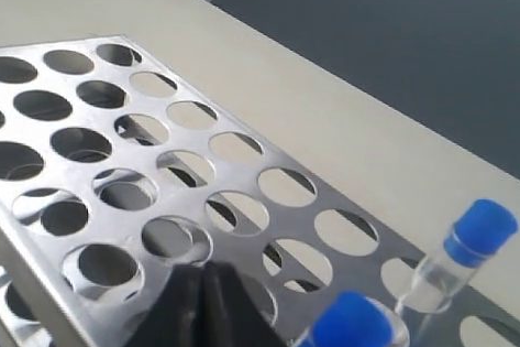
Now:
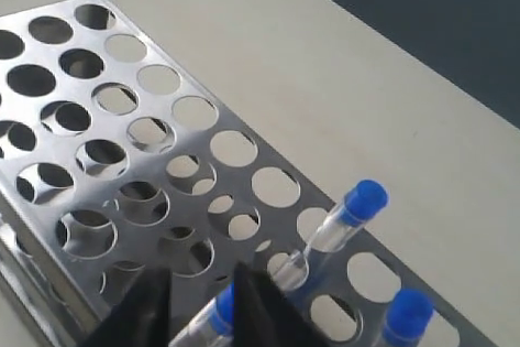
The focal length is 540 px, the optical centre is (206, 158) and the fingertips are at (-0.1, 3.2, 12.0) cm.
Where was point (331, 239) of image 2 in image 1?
[428, 295]
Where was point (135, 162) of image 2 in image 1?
[168, 195]
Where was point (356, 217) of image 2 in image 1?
[475, 251]
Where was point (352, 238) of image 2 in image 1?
[458, 294]
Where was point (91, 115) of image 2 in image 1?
[113, 143]
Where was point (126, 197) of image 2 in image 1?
[155, 241]
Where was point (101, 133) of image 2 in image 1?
[125, 163]
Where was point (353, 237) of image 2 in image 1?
[459, 293]
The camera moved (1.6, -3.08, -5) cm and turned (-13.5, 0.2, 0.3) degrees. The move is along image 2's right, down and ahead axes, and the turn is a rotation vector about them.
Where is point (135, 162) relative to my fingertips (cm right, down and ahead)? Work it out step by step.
Same point in image 1: (168, 195)
Lens distortion: small
Corrected for the turn = (168, 195) rotated by (13.5, -0.2, -0.3) degrees = (165, 67)
Parallax in y = 67 − 162 = -95 px
Pixels from centre = 67 − 158 = -91 px
Depth = (focal length × move down − pixels from centre × move ahead) / parallax = (540 × (-3.08) − (-91) × (-5)) / (-95) = (-1663.2 − 455) / (-95) = -2118.2 / (-95) = 22.3 cm
Right of the camera = (x − centre x) × depth / focal length = (135 − 206) × 22.3 / 540 = -2.9 cm
Down from the camera = (y − centre y) × depth / focal length = (162 − 158) × 22.3 / 540 = 0.2 cm
From the fingertips = (right, down, depth) − fingertips = (-2.9, 0.2, 22.3) − (-0.1, 3.2, 12.0) = (-2.8, -3.0, 10.3) cm
Between the fingers? no
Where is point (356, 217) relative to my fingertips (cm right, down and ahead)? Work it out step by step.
Same point in image 1: (475, 251)
Lens distortion: small
Corrected for the turn = (475, 251) rotated by (13.5, -0.2, -0.3) degrees = (470, 121)
Parallax in x = 470 − 356 = 114 px
Pixels from centre = 470 − 206 = 264 px
Depth = (focal length × move right − pixels from centre × move ahead) / parallax = (540 × 1.6 − 264 × (-5)) / 114 = (864 − (-1320)) / 114 = 2184 / 114 = 19.2 cm
Right of the camera = (x − centre x) × depth / focal length = (356 − 206) × 19.2 / 540 = 5.3 cm
Down from the camera = (y − centre y) × depth / focal length = (217 − 158) × 19.2 / 540 = 2.1 cm
From the fingertips = (right, down, depth) − fingertips = (5.3, 2.1, 19.2) − (-0.1, 3.2, 12.0) = (5.4, -1.1, 7.2) cm
Between the fingers? no
